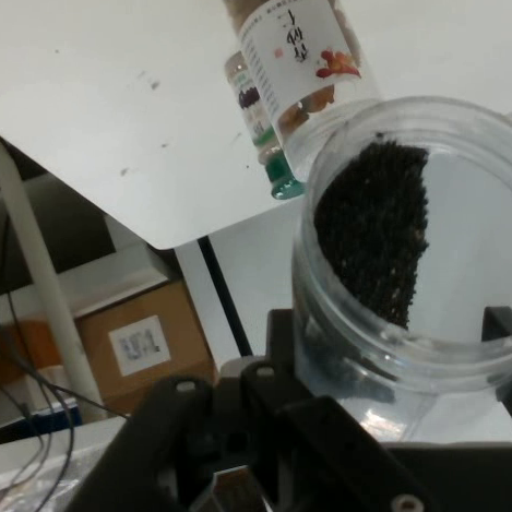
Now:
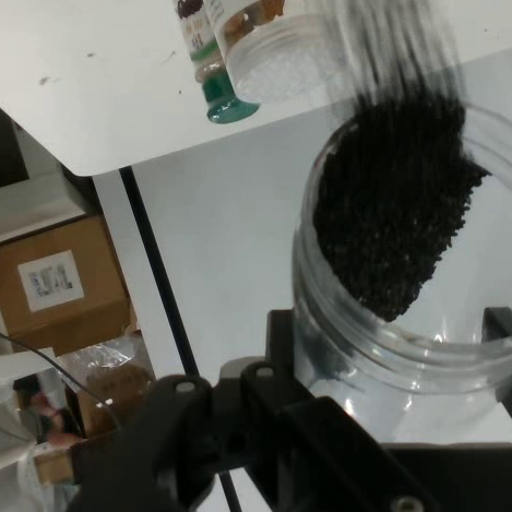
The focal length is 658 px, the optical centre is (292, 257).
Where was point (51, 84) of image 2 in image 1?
[131, 174]
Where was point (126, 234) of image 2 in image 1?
[206, 297]
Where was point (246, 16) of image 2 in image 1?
[300, 105]
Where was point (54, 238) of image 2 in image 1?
[140, 304]
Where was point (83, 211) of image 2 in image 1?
[166, 277]
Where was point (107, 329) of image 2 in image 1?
hidden
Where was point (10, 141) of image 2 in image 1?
[98, 221]
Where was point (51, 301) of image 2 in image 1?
[141, 365]
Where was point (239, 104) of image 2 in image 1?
[299, 183]
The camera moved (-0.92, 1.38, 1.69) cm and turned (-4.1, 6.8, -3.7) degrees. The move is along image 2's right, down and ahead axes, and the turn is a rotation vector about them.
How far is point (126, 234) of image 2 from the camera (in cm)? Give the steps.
Same point in image 1: (206, 297)
Lens distortion: small
Corrected for the turn = (206, 297) rotated by (4.1, -6.8, 3.7) degrees = (124, 242)
Parallax in y = 242 - 234 = 8 px, too small to triangulate
Estimated depth ≈ 110.2 cm
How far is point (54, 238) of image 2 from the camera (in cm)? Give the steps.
Same point in image 1: (140, 304)
Lens distortion: small
Corrected for the turn = (140, 304) rotated by (4.1, -6.8, 3.7) degrees = (54, 245)
Parallax in y = 245 - 238 = 7 px, too small to triangulate
Estimated depth ≈ 128.3 cm
